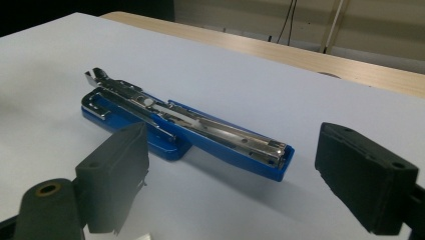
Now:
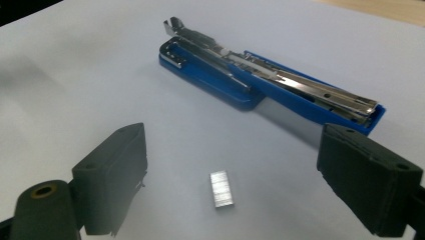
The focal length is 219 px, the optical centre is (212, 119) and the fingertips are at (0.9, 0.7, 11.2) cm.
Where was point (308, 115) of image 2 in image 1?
[232, 161]
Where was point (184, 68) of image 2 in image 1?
[109, 120]
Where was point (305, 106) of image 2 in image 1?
[226, 152]
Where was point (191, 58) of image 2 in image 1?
[116, 109]
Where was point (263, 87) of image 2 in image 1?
[187, 136]
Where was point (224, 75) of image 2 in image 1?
[149, 125]
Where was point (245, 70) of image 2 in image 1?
[168, 120]
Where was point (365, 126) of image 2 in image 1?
[280, 168]
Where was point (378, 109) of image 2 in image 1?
[288, 150]
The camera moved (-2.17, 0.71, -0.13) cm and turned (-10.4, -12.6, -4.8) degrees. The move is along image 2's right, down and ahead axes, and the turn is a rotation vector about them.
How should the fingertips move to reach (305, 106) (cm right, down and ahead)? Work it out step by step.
Match in image 1: (226, 152)
Lens distortion: small
Without the rotation = (226, 152) rotated by (10.4, 12.6, 4.8) degrees = (274, 116)
Disparity in x = 274 − 305 = -31 px
Pixels from centre = 274 − 212 = 62 px
Depth = (focal length × move right − pixels from centre × move ahead) ÷ disparity = (219 × (-2.17) − 62 × (-0.13)) ÷ (-31) = (-475.23 − (-8.06)) ÷ (-31) = -467.17 ÷ (-31) = 15.1 cm
Right of the camera = (x − centre x) × depth ÷ focal length = (305 − 212) × 15.1 ÷ 219 = 6.4 cm
Down from the camera = (y − centre y) × depth ÷ focal length = (106 − 119) × 15.1 ÷ 219 = -0.9 cm
From the fingertips = (right, down, depth) − fingertips = (6.4, -0.9, 15.1) − (0.9, 0.7, 11.2) = (5.5, -1.6, 3.9) cm
Between the fingers? no
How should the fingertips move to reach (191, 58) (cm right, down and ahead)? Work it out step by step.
Match in image 1: (116, 109)
Lens distortion: small
Without the rotation = (116, 109) rotated by (10.4, 12.6, 4.8) degrees = (170, 65)
Disparity in x = 170 − 191 = -21 px
Pixels from centre = 170 − 212 = -42 px
Depth = (focal length × move right − pixels from centre × move ahead) ÷ disparity = (219 × (-2.17) − (-42) × (-0.13)) ÷ (-21) = (-475.23 − 5.46) ÷ (-21) = -480.69 ÷ (-21) = 22.9 cm
Right of the camera = (x − centre x) × depth ÷ focal length = (191 − 212) × 22.9 ÷ 219 = -2.2 cm
Down from the camera = (y − centre y) × depth ÷ focal length = (58 − 119) × 22.9 ÷ 219 = -6.4 cm
From the fingertips = (right, down, depth) − fingertips = (-2.2, -6.4, 22.9) − (0.9, 0.7, 11.2) = (-3.1, -7.1, 11.7) cm
Between the fingers? no
